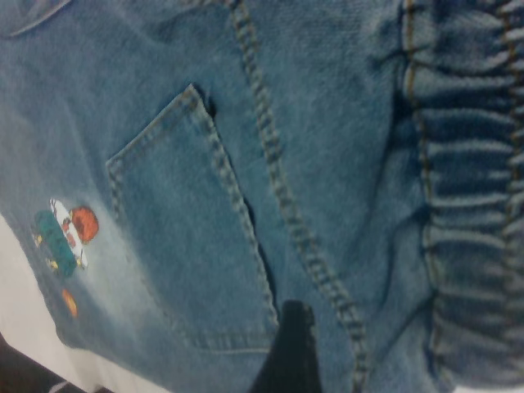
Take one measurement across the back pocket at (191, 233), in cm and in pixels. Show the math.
True span: about 13.0 cm
Opposite edges: (146, 127), (241, 349)
Span in the image = sqrt((241 - 146)^2 + (349 - 127)^2) = 241 px
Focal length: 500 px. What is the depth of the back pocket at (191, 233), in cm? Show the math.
Distance from the camera = focal length * true span / span in the image = 500 * 13.0 / 241 = 27.0 cm
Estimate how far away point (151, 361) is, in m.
0.379
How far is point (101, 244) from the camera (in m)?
0.365
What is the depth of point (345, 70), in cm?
15.9
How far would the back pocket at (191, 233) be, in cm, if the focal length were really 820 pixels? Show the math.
Distance from the camera = focal length * true span / span in the image = 820 * 13.0 / 241 = 44.2 cm
